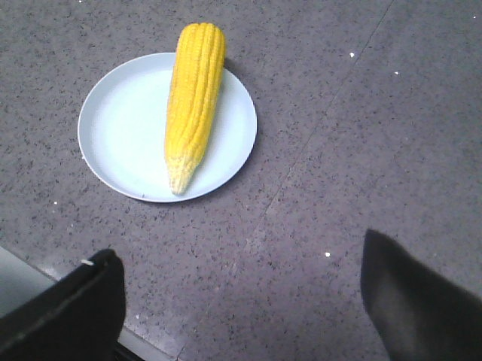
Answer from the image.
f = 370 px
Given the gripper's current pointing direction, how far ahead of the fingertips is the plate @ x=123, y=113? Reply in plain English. Around 31.0 cm to go.
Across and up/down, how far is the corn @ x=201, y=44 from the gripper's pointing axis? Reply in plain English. Go 4.3 cm to the left and 5.9 cm up.
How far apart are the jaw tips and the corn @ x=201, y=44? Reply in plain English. My estimate: 31.3 cm.
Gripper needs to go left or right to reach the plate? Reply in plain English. My answer: left.
